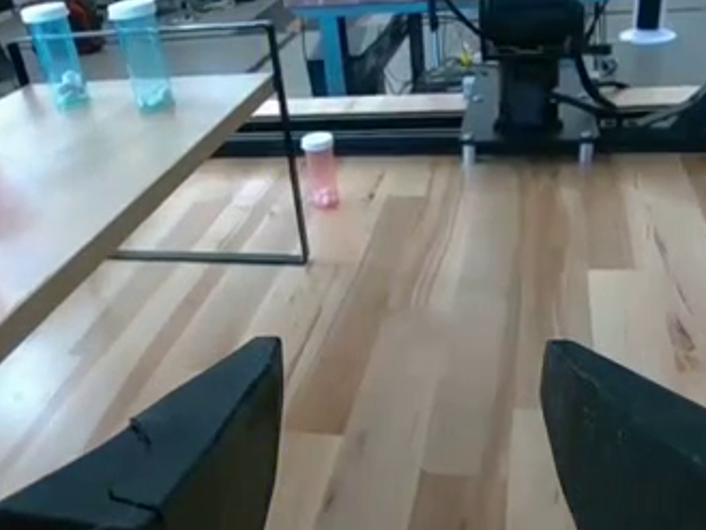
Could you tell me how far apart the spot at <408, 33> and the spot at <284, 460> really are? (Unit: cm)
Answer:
approx 239.6 cm
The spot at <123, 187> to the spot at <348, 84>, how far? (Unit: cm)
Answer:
Around 155.6 cm, point to point.
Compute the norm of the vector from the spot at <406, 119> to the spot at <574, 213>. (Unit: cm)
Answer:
Estimated: 24.3 cm.
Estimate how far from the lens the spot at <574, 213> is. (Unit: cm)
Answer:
The spot at <574, 213> sits about 55.1 cm away.
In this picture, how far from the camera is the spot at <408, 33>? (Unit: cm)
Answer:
I'd say 255.0 cm.
